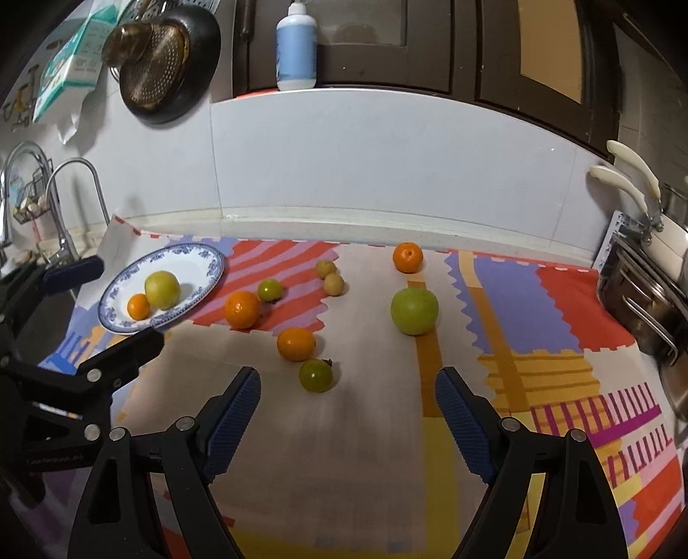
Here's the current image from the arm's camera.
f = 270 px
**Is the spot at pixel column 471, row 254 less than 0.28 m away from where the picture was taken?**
No.

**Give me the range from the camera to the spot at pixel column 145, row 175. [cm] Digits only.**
36.3

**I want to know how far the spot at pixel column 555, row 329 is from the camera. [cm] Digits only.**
27.7

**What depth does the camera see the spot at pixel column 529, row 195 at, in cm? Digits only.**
33.0

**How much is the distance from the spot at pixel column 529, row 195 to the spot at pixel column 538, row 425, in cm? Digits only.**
34.0

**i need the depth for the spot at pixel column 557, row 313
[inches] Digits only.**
11.9

